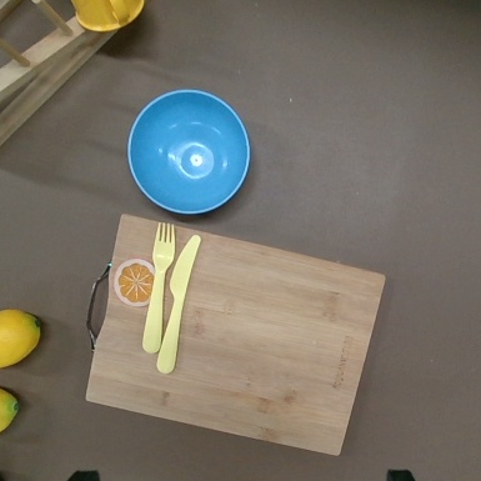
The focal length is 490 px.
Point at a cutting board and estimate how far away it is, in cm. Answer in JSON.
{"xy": [277, 322], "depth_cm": 59.5}
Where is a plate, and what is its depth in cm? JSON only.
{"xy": [189, 139], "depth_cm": 56.7}
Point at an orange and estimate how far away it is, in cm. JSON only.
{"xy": [134, 280], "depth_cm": 58.3}
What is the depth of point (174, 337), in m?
0.590
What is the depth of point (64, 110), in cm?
57.8
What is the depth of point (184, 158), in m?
0.572
